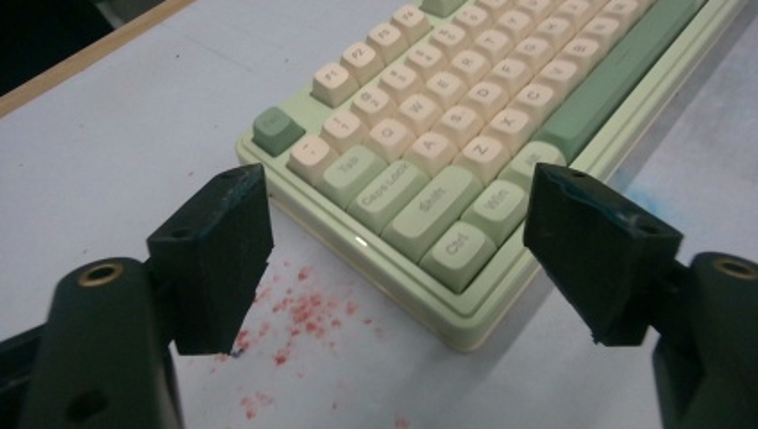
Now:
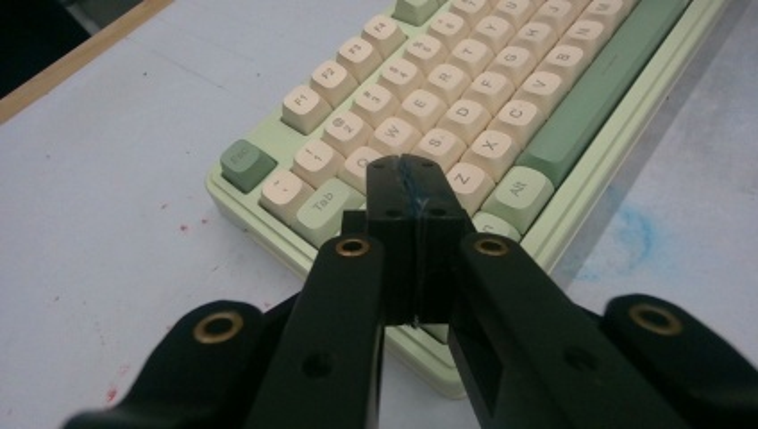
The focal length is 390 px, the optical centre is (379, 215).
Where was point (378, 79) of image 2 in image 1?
[404, 61]
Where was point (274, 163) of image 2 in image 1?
[303, 130]
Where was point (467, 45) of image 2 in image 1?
[489, 35]
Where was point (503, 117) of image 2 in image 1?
[521, 98]
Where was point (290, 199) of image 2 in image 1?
[318, 161]
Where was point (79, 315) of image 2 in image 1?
hidden
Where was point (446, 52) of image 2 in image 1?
[469, 40]
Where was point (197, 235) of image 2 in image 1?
hidden
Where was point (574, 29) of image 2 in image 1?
[591, 25]
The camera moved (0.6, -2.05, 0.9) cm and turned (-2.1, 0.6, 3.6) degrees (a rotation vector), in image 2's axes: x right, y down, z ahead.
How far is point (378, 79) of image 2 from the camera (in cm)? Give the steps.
Same point in image 1: (404, 61)
Lens distortion: small
Without the rotation = (404, 61) rotated by (2.1, -0.6, -3.6) degrees = (390, 43)
Parallax in y = 43 - 79 = -36 px
Pixels from centre = 43 - 215 = -172 px
Depth = (focal length * move down - pixels from centre * move ahead) / parallax = (390 * (-2.05) - (-172) * 0.9) / (-36) = (-799.5 - (-154.8)) / (-36) = -644.7 / (-36) = 17.9 cm
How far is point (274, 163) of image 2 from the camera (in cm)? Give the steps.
Same point in image 1: (303, 130)
Lens distortion: small
Without the rotation = (303, 130) rotated by (2.1, -0.6, -3.6) degrees = (292, 120)
Parallax in y = 120 - 163 = -43 px
Pixels from centre = 120 - 215 = -95 px
Depth = (focal length * move down - pixels from centre * move ahead) / parallax = (390 * (-2.05) - (-95) * 0.9) / (-43) = (-799.5 - (-85.5)) / (-43) = -714 / (-43) = 16.6 cm
